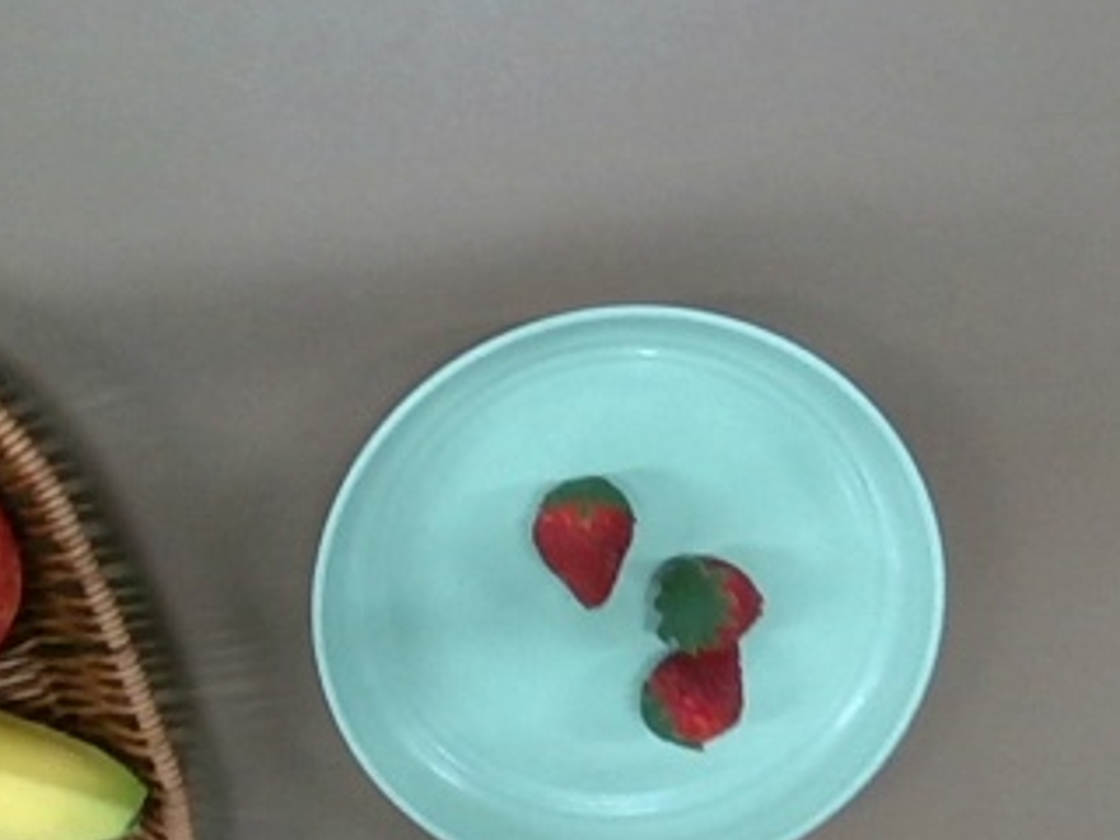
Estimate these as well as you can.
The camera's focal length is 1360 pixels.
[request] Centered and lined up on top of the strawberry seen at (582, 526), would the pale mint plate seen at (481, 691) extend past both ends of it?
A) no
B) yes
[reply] B) yes
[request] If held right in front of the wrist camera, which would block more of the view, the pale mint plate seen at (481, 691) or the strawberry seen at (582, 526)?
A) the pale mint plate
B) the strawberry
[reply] A) the pale mint plate
